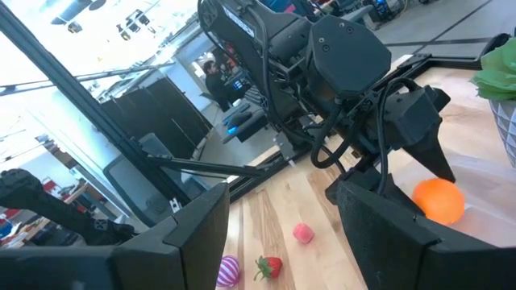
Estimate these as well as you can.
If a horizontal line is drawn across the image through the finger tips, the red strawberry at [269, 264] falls below it.
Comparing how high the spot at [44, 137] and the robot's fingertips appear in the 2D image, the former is higher.
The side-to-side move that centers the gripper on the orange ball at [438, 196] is 7.6 inches right.
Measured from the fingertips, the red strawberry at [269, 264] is 13.7 inches away.
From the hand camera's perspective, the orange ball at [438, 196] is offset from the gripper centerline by 4.0 inches down.
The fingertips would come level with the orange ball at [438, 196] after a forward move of 6.3 inches.
